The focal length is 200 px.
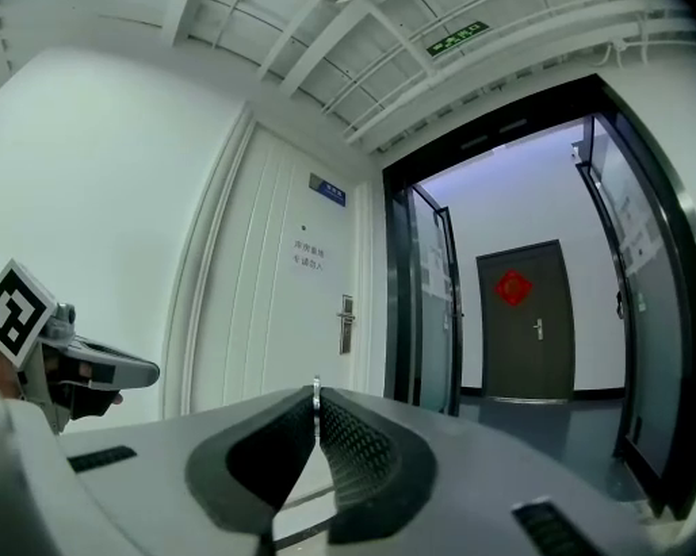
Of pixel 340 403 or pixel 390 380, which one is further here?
pixel 390 380

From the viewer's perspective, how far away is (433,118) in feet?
4.837

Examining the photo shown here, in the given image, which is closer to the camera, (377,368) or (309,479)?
(309,479)

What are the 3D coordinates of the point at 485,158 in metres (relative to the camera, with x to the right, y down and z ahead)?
(2.908, -2.477, 3.636)

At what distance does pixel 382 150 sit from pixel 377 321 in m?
1.636

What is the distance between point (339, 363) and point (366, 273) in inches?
22.03

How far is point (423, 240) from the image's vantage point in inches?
64.94

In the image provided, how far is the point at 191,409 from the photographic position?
511mm

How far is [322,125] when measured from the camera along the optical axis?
1.364 metres

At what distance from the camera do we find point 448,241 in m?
2.029

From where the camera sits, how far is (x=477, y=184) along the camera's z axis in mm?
3709

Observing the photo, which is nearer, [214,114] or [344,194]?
[214,114]

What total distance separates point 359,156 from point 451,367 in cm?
197.0

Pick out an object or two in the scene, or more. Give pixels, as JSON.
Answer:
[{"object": "thin silver metal key", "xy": [317, 388]}]

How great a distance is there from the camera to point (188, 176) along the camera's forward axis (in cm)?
63.6

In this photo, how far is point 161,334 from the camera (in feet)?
1.598

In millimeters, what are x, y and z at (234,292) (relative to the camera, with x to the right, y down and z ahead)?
(-452, 56, 740)

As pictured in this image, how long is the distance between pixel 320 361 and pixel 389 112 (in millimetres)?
1691
